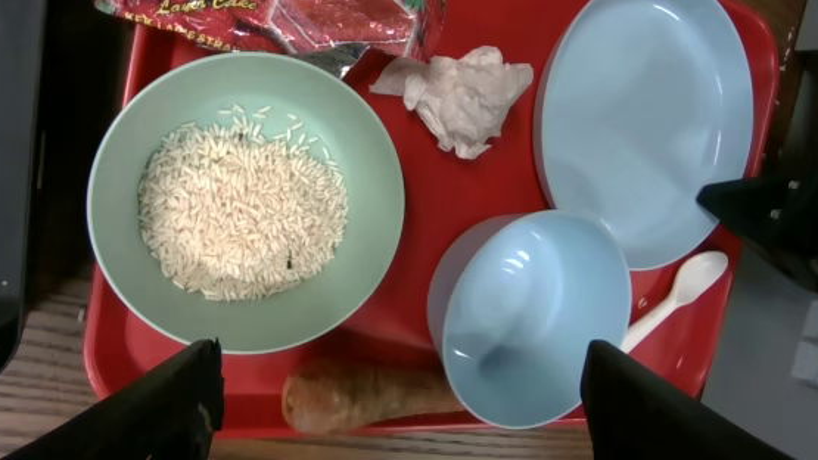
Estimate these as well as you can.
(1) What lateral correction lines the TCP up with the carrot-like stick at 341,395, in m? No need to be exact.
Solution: left: 0.03 metres
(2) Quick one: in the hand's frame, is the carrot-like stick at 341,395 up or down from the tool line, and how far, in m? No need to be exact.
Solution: down: 0.11 metres
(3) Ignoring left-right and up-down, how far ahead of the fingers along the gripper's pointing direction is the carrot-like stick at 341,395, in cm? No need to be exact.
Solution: 9 centimetres
